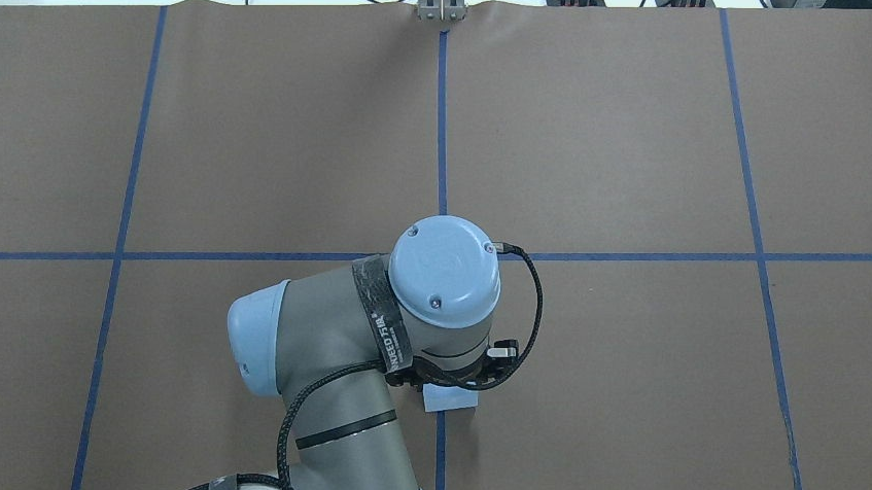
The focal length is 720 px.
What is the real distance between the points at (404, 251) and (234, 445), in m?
0.430
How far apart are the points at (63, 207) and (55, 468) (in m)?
0.341
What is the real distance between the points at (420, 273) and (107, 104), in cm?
72.5
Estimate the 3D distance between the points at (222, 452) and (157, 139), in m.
0.438
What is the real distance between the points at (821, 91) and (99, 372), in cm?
100.6
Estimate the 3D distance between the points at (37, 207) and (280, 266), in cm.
32.9
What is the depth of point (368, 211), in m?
0.926
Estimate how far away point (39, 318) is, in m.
0.862
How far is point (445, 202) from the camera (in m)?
0.929
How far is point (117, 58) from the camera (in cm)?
99.8
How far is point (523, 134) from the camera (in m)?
0.971
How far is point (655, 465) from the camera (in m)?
0.810
